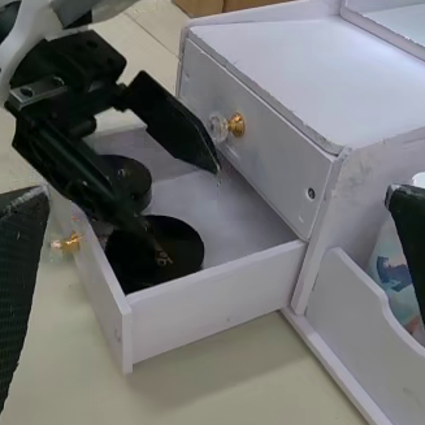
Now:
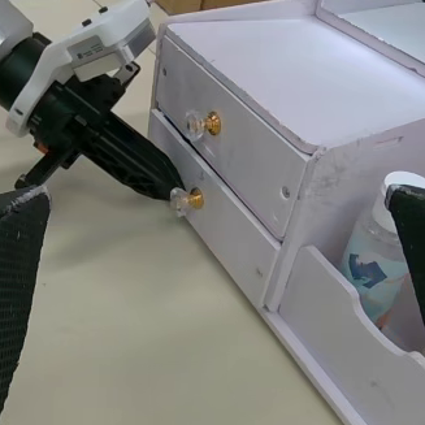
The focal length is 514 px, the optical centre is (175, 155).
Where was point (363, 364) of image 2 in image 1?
[392, 369]
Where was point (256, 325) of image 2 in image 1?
[282, 328]
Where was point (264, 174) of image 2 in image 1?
[289, 176]
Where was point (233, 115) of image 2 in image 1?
[257, 116]
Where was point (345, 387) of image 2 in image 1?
[374, 393]
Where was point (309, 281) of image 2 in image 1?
[336, 284]
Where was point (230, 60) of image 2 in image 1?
[253, 61]
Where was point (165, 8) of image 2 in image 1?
[187, 11]
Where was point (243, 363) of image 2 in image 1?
[269, 366]
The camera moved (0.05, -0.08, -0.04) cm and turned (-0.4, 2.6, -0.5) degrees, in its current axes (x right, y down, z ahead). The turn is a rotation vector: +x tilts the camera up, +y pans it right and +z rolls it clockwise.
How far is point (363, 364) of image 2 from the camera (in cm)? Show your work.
Match in image 1: (392, 369)
Lens distortion: small
Without the rotation = (392, 369) rotated by (0.4, -2.6, 0.5) degrees = (363, 363)
Shift in y = 363 - 364 = -1 px, too small to triangulate
Estimated depth ~ 22.5 cm
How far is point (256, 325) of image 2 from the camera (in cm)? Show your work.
Match in image 1: (282, 328)
Lens distortion: small
Without the rotation = (282, 328) rotated by (0.4, -2.6, 0.5) degrees = (256, 323)
Shift in y = 323 - 325 = -2 px, too small to triangulate
Estimated depth ~ 28.7 cm
